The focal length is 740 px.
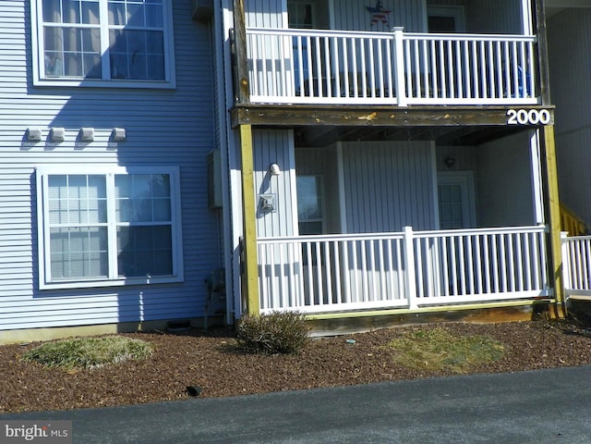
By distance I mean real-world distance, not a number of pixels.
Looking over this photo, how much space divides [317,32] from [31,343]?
615cm

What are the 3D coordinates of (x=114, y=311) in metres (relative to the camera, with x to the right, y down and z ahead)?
(-2.81, 1.39, 11.55)

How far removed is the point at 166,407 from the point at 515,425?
344 cm

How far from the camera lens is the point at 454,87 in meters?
12.9

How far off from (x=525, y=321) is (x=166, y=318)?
220 inches

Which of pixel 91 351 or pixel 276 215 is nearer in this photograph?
pixel 91 351

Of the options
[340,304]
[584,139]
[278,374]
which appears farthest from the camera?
[584,139]

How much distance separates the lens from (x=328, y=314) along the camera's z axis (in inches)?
419

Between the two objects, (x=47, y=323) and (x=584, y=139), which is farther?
(x=584, y=139)

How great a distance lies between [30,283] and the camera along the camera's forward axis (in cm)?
1127

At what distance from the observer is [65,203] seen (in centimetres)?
1141

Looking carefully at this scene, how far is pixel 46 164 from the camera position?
11406mm

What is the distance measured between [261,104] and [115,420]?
5276 mm

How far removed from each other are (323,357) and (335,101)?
3.86 metres

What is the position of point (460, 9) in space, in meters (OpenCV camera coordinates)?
(3.11, -4.00, 14.01)

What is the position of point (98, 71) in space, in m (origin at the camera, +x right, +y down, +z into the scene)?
(-3.13, -2.38, 11.77)

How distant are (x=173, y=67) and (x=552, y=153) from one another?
244 inches

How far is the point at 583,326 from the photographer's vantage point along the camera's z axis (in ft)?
35.9

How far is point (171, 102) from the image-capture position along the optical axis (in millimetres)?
12070

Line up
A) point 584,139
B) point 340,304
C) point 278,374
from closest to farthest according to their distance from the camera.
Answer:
1. point 278,374
2. point 340,304
3. point 584,139

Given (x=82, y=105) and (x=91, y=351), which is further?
(x=82, y=105)

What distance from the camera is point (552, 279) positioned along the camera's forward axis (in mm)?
11523

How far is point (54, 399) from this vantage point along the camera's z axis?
7887mm
